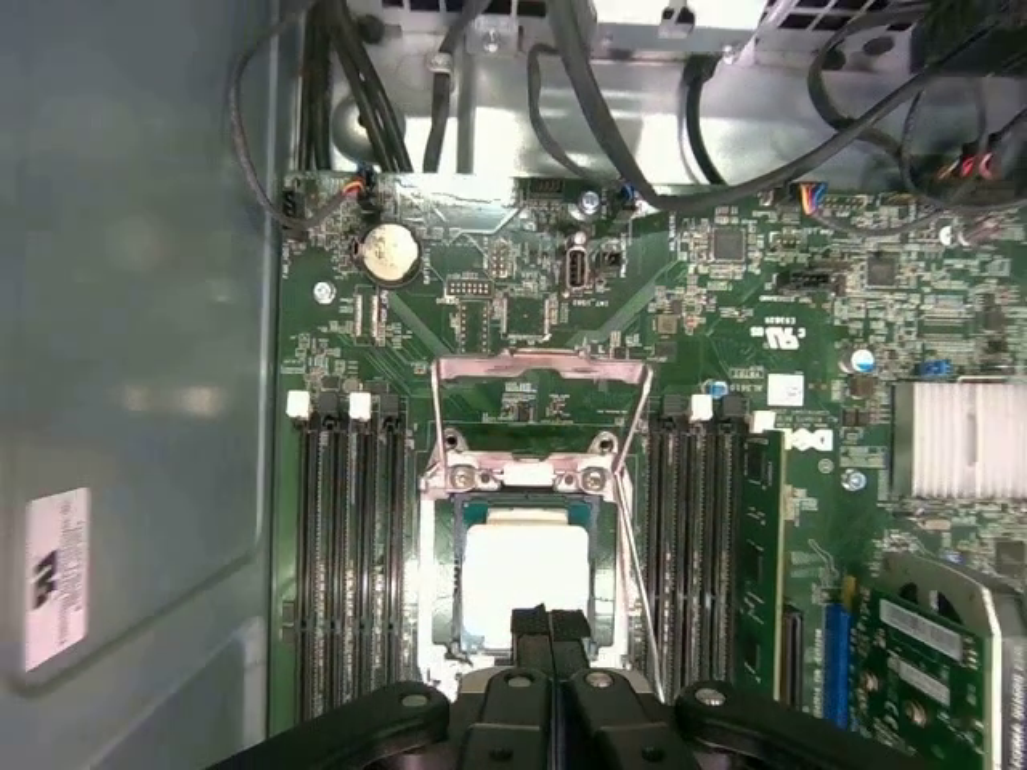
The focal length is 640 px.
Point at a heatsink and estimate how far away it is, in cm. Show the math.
Position in the image: (960, 432)
Endpoints: (959, 382), (959, 498)
Apparent size = 498 - 382 = 116 px
Actual size ≈ 4.2 cm
Depth = focal length * actual size / apparent size = 640 * 4.2 / 116 = 23.2 cm
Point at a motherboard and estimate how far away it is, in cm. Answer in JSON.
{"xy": [565, 397], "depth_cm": 23.2}
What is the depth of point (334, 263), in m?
0.229
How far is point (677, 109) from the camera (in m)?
0.247
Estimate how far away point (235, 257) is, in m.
0.196
